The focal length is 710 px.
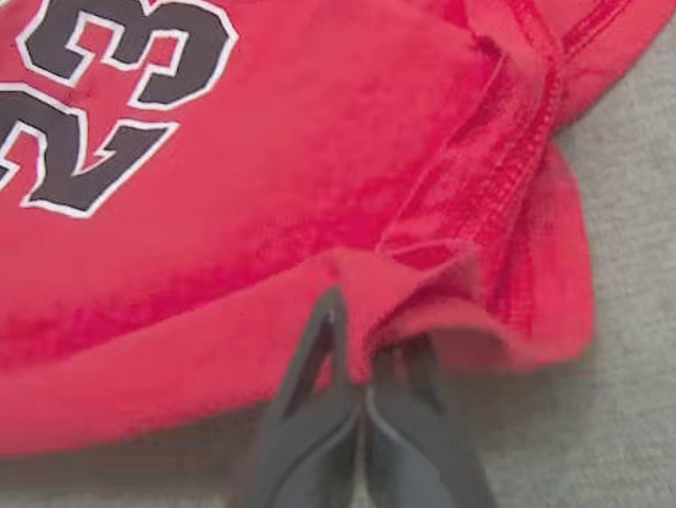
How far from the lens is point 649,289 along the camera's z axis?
5.41 inches

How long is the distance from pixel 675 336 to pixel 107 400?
0.113 meters

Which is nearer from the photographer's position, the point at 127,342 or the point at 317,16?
the point at 127,342

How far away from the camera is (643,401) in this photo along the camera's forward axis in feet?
0.417

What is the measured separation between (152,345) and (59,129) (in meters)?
0.105

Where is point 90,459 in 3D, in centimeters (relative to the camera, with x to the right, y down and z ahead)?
(-6.1, 5.0, 17.5)

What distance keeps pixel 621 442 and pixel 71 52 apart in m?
0.204

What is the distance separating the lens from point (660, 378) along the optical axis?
12.8 cm

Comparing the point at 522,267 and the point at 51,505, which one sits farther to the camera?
the point at 51,505

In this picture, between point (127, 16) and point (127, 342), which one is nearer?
point (127, 342)

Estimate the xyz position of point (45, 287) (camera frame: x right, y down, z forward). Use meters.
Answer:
(-0.073, 0.008, 0.178)

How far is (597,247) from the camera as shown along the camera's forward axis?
0.147 metres

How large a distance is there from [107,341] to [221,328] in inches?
1.62

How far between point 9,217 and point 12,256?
19mm

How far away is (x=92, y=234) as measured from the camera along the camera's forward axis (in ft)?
0.607

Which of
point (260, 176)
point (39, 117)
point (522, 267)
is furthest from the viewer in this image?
point (39, 117)

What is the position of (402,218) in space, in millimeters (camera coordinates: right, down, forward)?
(13, -7, 150)

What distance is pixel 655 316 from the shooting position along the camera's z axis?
134 mm

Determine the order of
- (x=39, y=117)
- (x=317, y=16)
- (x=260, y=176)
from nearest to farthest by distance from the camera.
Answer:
1. (x=260, y=176)
2. (x=317, y=16)
3. (x=39, y=117)

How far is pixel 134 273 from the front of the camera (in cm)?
16.9

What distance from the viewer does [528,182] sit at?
5.86 inches

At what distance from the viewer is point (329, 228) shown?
0.157 meters

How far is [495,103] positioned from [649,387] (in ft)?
0.224
